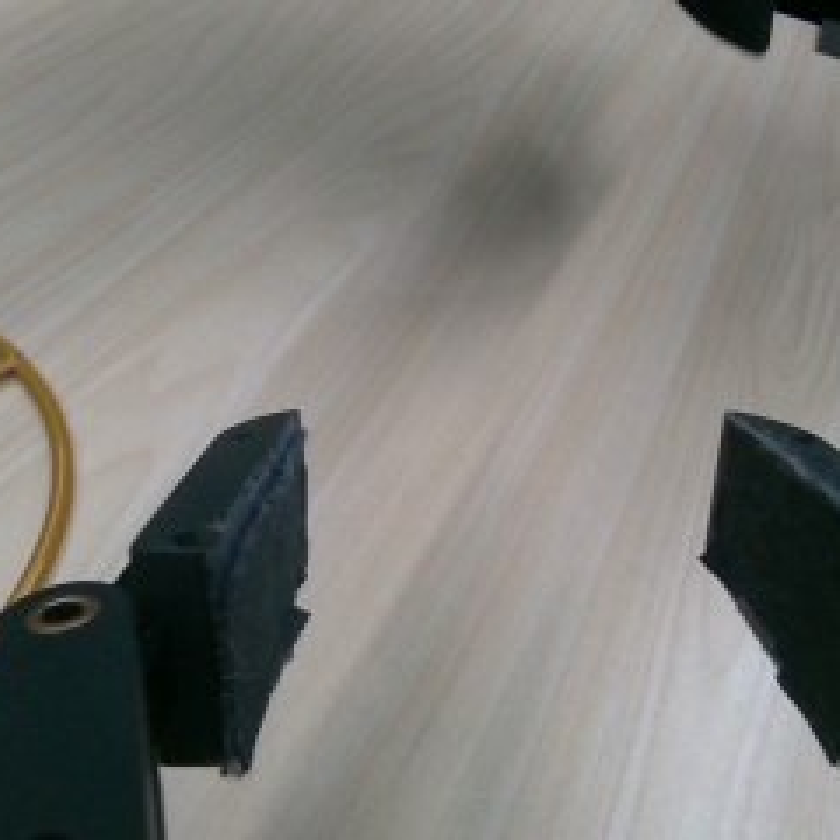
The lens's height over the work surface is 19.0 cm.
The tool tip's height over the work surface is 9.7 cm.
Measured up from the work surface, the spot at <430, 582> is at 0.0 cm.
